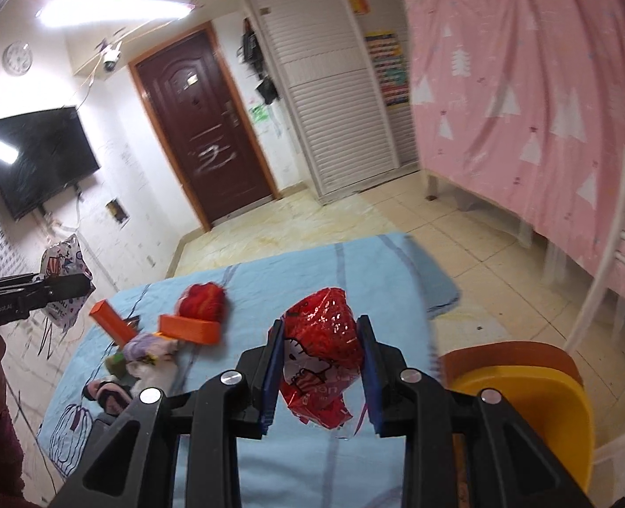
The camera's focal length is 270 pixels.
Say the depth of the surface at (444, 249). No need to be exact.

1.38 m

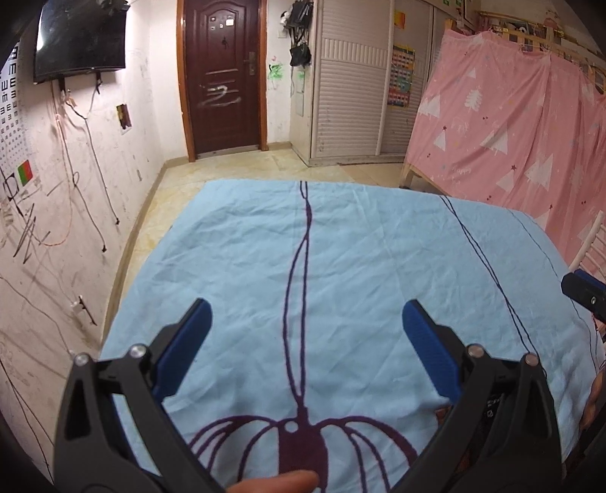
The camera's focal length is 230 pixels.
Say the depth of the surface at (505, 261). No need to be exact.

0.21 m

